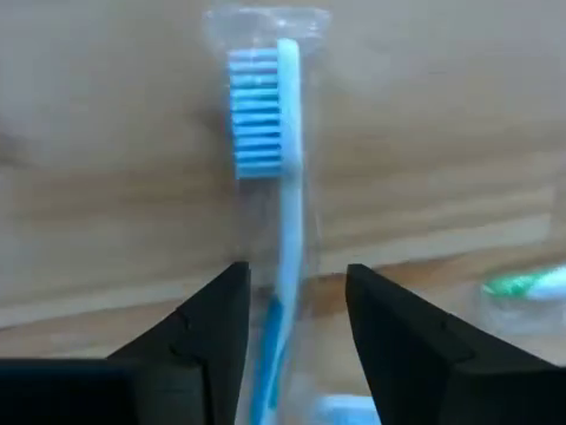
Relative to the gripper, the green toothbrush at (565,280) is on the right.
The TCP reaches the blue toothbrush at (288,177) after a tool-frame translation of 0.3 cm to the left, 3.0 cm up and 0.2 cm forward.
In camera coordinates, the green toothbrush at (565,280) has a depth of 13.2 cm.
